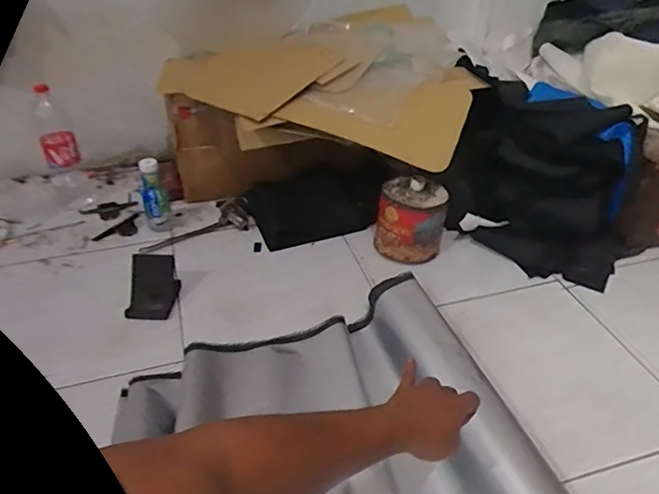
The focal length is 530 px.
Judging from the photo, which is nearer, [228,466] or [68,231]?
[228,466]

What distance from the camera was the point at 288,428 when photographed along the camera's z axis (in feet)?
1.449

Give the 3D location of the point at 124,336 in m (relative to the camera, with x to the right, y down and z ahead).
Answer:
(-0.379, 0.166, 0.976)

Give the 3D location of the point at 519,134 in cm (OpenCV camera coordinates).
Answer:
(41.5, -24.6, 115.7)

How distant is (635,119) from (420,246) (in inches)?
20.97

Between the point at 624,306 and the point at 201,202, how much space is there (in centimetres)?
97.5

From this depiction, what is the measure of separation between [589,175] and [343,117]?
554 mm

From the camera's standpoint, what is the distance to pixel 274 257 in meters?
1.185

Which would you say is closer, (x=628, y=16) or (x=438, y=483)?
(x=438, y=483)

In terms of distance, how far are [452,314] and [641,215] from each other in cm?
48.7

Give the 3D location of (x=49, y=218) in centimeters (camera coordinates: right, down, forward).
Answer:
(-65.3, -6.6, 123.4)

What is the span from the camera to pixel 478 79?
1271 millimetres

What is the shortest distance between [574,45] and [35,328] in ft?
4.948

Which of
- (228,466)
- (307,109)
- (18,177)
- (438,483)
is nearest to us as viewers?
(228,466)

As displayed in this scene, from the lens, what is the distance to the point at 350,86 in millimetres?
1181

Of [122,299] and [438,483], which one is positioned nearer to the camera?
[438,483]

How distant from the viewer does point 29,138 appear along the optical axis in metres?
1.190

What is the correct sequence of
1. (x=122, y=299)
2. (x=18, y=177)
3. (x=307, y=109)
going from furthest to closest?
(x=18, y=177), (x=307, y=109), (x=122, y=299)

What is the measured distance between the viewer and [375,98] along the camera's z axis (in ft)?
3.782

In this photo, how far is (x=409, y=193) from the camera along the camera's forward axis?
43.73 inches

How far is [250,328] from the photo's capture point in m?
0.991

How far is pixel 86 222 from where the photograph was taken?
4.044ft

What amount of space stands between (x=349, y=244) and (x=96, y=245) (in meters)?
0.562
